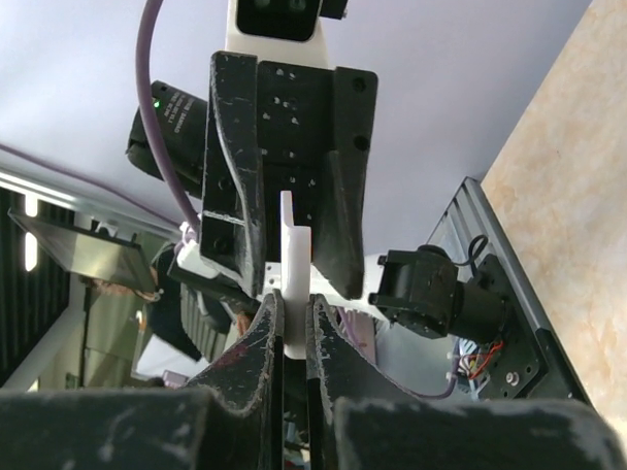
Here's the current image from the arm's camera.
What's the distance between the spot at (238, 225) and the spot at (599, 126) in cm? Return JSON. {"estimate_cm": 43.2}
Which of the spot at (599, 126) or the spot at (139, 126) is the shorter distance from the camera? Return JSON. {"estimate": "spot at (139, 126)"}
Tell me if the spot at (408, 12) is nearer to the camera than 110 cm. Return JSON. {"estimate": true}
So how far away from us is the spot at (387, 165) in this picture in cm? Return JSON. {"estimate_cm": 75.6}
What's the z-distance of the spot at (510, 313) from the camera in cm? Return JSON. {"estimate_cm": 49.3}
